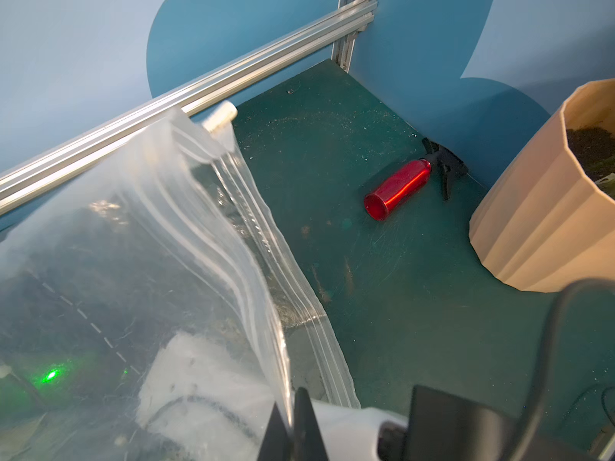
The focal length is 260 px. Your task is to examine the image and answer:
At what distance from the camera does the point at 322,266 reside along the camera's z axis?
383mm

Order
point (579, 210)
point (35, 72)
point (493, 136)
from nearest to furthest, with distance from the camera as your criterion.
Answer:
point (579, 210), point (35, 72), point (493, 136)

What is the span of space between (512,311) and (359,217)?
245 mm

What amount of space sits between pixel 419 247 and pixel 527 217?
0.430 feet

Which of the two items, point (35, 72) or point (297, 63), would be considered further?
point (297, 63)

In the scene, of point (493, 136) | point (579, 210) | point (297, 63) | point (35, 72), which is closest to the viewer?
point (579, 210)

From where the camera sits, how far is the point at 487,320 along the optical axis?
37.5cm

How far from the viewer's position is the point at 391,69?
0.52m

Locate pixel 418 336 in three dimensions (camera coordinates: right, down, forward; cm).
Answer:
(14.9, 13.5, 35.9)

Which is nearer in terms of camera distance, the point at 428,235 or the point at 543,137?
the point at 543,137

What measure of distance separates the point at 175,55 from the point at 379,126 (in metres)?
0.36

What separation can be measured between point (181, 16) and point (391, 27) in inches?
14.35

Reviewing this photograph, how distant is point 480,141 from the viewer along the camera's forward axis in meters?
0.46

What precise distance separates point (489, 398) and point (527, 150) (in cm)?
28.7

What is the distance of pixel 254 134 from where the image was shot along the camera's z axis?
0.47 m

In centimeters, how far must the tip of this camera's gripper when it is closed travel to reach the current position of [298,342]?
26.1

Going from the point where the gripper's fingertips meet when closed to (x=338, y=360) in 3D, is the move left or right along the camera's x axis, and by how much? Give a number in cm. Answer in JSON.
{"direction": "right", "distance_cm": 4.5}

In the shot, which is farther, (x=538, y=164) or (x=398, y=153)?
(x=398, y=153)

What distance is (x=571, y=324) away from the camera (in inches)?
15.07

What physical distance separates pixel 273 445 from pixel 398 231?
15.13 inches

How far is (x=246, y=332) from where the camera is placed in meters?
0.09

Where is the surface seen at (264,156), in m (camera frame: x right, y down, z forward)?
(-0.077, -0.122, 0.451)

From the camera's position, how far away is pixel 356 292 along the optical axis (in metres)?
0.37

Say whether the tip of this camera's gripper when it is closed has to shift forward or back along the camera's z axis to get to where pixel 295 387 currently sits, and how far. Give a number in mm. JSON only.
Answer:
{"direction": "forward", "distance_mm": 226}

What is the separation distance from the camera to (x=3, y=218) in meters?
0.36

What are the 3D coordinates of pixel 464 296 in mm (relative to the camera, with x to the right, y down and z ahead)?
(225, 89, 385)

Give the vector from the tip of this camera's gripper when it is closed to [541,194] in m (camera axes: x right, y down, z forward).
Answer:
(0.252, -0.087, 0.194)
